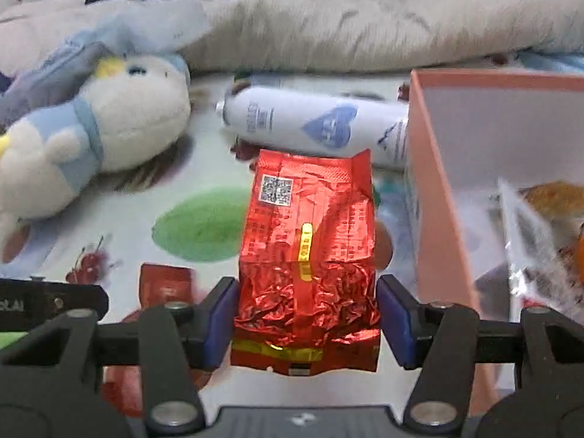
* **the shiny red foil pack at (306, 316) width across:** 4.6 cm
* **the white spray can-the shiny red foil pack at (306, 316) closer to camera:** the shiny red foil pack
